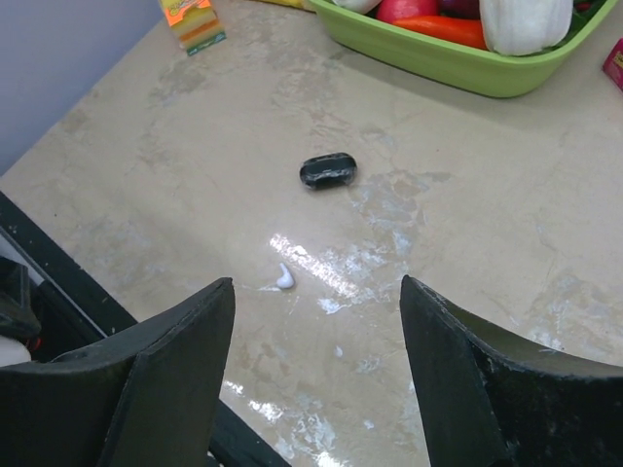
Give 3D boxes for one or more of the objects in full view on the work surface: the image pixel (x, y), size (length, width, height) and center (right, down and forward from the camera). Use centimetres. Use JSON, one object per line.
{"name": "black glossy object", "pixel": [330, 170], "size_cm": [6.4, 3.4, 2.5], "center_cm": [2.0, -7.0, 44.8]}

